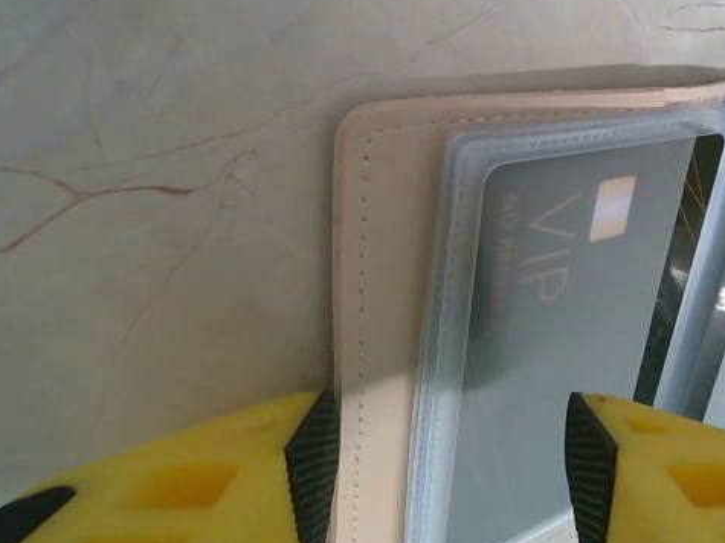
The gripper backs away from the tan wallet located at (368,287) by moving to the right.
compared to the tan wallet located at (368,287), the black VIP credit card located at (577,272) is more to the right in this shot.
